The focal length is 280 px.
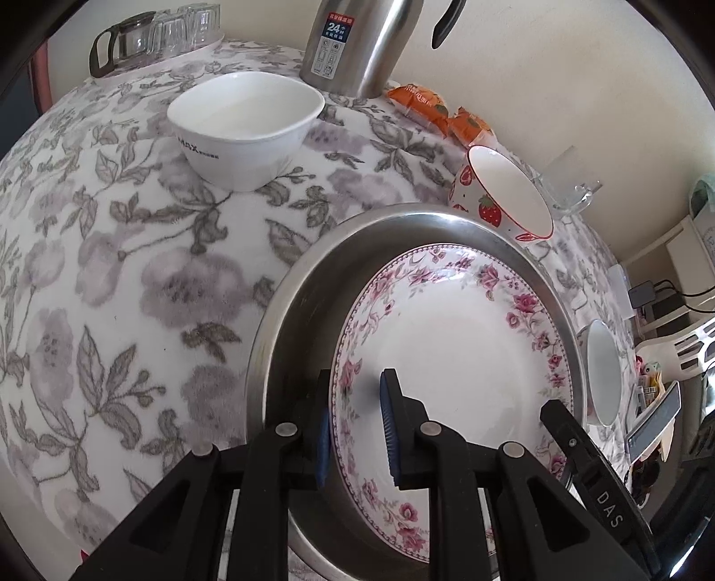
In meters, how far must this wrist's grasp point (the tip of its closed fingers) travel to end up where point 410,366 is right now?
0.03

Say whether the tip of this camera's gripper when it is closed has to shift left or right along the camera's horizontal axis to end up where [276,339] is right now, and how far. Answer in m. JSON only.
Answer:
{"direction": "left", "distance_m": 0.030}

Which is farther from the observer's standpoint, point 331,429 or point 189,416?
point 189,416

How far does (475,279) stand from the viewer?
16.8cm

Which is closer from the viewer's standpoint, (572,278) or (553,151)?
(572,278)

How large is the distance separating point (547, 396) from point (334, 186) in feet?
0.78

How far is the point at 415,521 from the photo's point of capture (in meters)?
0.10

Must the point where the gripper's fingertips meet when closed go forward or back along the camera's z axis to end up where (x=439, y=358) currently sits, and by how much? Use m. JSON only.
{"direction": "forward", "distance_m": 0.022}

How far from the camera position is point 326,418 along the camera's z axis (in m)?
0.09

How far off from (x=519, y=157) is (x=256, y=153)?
1.732 ft

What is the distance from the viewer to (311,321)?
0.377 feet

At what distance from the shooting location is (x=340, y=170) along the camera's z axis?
226 millimetres

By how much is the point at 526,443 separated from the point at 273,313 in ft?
0.60

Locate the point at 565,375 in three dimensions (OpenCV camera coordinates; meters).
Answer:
(0.155, 0.050, 0.156)

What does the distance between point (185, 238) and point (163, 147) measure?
0.12 metres

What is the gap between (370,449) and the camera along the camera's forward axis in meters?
0.12

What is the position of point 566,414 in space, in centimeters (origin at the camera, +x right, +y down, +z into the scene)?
(13.4, 6.8, 12.7)

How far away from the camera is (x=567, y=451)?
11.2 cm

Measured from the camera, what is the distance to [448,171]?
0.28m

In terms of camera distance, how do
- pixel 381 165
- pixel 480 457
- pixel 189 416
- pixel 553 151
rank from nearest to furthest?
1. pixel 480 457
2. pixel 189 416
3. pixel 381 165
4. pixel 553 151

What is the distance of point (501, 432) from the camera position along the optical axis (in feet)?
0.48

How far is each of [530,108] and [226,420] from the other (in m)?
0.62

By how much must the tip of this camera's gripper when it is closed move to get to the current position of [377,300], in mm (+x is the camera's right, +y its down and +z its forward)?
(11, -38, 4)

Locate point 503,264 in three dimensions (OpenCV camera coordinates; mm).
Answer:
(99, -29, 165)

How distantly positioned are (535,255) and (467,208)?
0.14 metres

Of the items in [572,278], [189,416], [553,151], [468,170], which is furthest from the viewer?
[553,151]

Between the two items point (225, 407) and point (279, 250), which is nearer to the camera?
point (225, 407)
